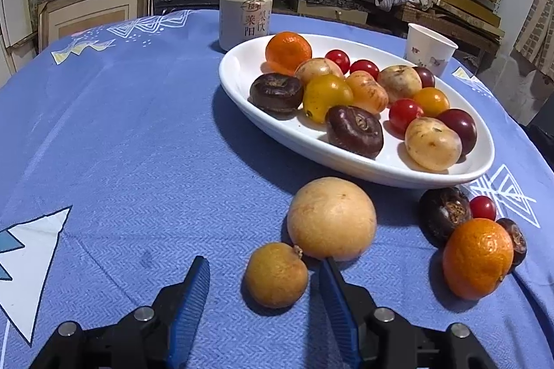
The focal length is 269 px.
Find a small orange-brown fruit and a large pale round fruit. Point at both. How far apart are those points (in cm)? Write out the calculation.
Small orange-brown fruit: pixel (276, 275), depth ≈ 10.4 cm
Large pale round fruit: pixel (332, 225), depth ≈ 11.4 cm
Gap in the image plane ≈ 3.1 cm
Depth gap = 11.4 - 10.4 = 1.0 cm
Total distance = sqrt(gap in the image plane^2 + depth gap^2) = sqrt(3.1^2 + 1.0^2) = 3.3 cm
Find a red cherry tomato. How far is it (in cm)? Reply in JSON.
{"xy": [482, 208], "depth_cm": 14.3}
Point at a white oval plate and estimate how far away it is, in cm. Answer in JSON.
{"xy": [250, 71], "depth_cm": 23.1}
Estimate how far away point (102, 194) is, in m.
0.151
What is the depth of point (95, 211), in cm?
14.2
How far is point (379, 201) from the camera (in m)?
0.164
